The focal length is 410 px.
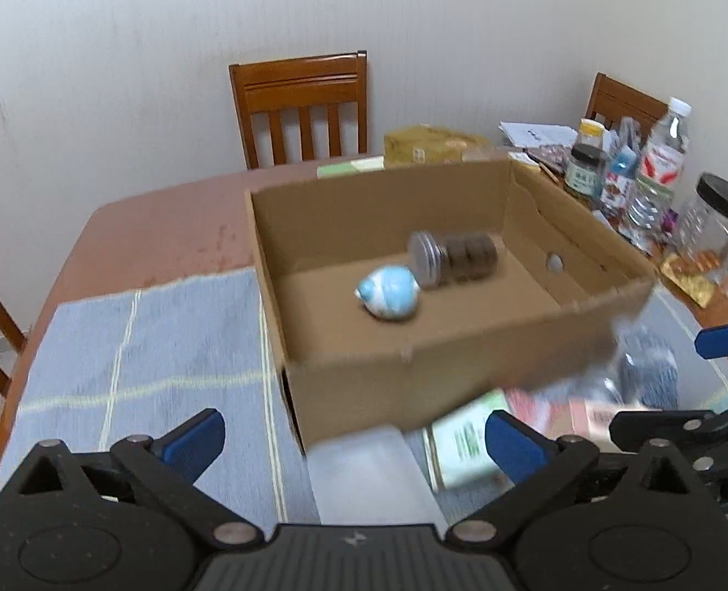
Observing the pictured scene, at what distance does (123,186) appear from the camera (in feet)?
3.55

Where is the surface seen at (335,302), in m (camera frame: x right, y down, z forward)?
(-0.027, 0.006, 0.389)

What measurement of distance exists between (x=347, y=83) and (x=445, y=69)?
332mm

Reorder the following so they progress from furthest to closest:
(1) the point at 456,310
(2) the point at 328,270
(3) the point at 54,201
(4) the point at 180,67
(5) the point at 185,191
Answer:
(3) the point at 54,201
(4) the point at 180,67
(5) the point at 185,191
(2) the point at 328,270
(1) the point at 456,310

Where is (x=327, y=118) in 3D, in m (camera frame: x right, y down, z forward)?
(-0.103, -0.519, 1.109)

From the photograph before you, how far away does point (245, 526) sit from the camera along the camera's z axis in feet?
0.20

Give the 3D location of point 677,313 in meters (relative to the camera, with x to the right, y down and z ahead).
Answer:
(0.370, 0.015, 0.375)

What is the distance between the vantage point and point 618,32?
1.00 m

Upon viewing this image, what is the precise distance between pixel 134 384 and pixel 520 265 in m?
0.42

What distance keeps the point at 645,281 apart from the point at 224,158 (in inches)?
45.60

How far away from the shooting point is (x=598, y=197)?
542mm

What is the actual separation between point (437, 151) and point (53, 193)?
121.1cm

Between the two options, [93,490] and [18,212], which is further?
[18,212]

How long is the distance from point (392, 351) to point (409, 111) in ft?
3.86

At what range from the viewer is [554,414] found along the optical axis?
25.2 centimetres

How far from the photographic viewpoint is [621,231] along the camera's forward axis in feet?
1.64

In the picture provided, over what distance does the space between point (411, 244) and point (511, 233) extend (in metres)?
0.14

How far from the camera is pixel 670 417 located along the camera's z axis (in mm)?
112

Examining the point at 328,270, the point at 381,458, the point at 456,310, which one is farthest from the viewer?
the point at 328,270

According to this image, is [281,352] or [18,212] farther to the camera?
[18,212]

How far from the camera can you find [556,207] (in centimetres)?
36.6

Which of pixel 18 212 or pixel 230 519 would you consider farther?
pixel 18 212

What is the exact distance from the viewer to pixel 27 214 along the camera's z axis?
100.5 cm
